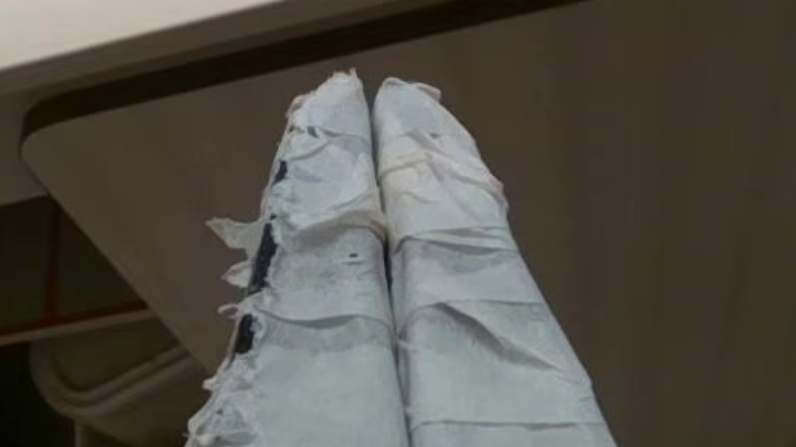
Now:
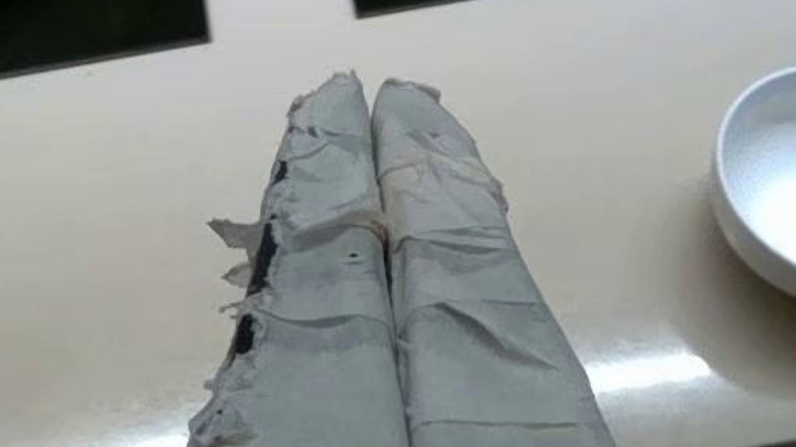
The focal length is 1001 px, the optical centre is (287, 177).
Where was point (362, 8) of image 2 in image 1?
out of view
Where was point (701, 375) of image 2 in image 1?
out of view
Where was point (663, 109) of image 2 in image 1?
out of view
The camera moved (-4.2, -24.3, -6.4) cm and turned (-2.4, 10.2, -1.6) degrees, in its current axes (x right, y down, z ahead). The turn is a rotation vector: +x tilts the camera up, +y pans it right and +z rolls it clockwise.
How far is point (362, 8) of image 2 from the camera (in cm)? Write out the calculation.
In image 1: out of view, so can't triangulate
Depth by eye ≈ 58.6 cm
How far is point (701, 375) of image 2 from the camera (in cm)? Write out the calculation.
In image 1: out of view, so can't triangulate
Depth by eye ≈ 45.4 cm
